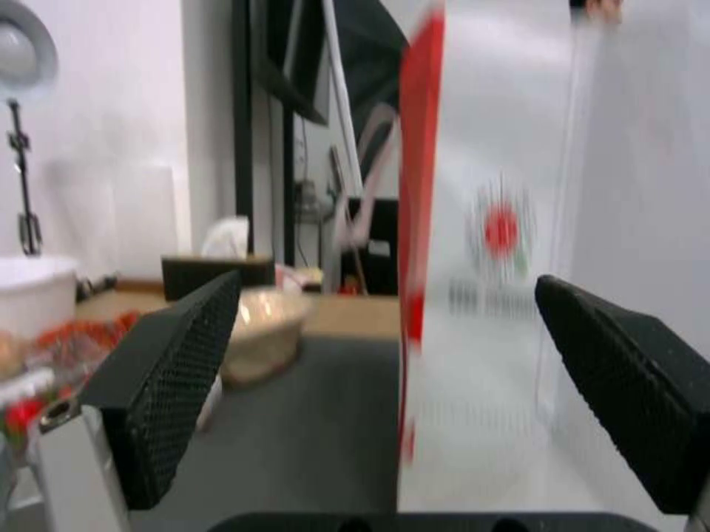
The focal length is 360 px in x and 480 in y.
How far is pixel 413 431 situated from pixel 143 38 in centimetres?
91.1

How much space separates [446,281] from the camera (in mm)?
213

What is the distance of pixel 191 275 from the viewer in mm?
760

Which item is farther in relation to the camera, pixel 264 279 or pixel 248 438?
pixel 264 279

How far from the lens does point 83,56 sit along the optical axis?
2.688 feet

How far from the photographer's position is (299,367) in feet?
1.781

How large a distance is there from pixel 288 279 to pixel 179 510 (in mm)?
964

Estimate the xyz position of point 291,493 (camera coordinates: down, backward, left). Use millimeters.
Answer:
(153, -322, 58)

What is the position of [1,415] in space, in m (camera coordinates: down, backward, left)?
(0.116, -0.371, 0.369)

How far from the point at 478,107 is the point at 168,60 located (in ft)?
2.727

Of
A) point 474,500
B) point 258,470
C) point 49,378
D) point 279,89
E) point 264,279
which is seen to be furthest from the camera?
point 279,89

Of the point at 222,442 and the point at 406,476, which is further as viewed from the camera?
the point at 222,442

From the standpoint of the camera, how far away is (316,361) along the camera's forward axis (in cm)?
56.5

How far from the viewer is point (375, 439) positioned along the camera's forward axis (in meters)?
0.392

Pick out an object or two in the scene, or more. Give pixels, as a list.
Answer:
- bag [510,244]

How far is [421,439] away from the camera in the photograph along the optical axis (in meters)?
0.227

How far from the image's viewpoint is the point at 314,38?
49.12 inches

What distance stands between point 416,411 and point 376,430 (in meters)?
0.194
